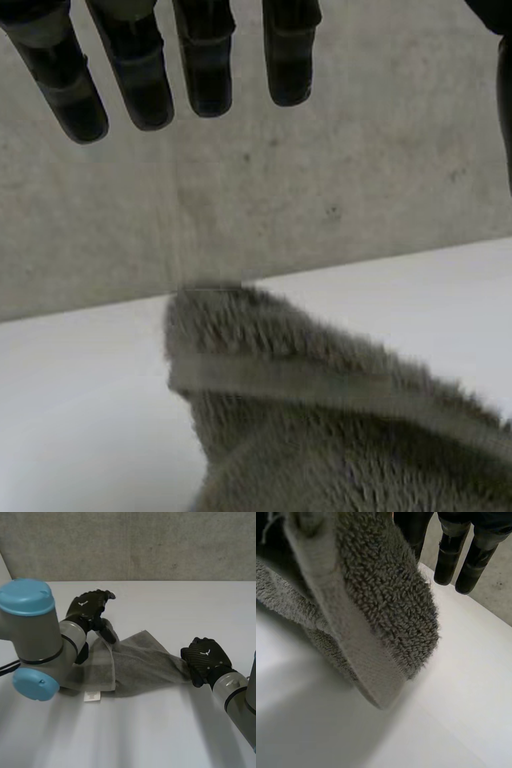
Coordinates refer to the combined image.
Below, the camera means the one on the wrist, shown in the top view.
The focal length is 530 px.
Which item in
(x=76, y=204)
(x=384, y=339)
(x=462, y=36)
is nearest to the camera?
(x=384, y=339)

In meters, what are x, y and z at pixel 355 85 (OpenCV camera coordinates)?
(0.128, -0.218, 0.668)

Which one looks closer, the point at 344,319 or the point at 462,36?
the point at 344,319

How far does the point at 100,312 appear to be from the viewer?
597 mm

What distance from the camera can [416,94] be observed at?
69.9 cm

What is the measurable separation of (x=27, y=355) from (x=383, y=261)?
1.468 feet

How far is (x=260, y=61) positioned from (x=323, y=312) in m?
0.30

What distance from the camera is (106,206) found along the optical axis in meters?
0.60

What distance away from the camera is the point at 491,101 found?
74.2 centimetres

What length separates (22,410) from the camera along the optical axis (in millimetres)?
425

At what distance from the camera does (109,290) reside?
2.030 feet

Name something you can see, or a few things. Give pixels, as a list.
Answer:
- towel (386, 484)

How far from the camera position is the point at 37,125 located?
56.5 centimetres

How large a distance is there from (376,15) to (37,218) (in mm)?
473

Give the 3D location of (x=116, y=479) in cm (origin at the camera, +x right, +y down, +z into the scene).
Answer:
(-9.0, 14.5, 34.3)

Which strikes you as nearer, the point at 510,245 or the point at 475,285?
the point at 475,285

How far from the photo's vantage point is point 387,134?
69.7 cm

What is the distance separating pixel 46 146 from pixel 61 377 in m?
0.25
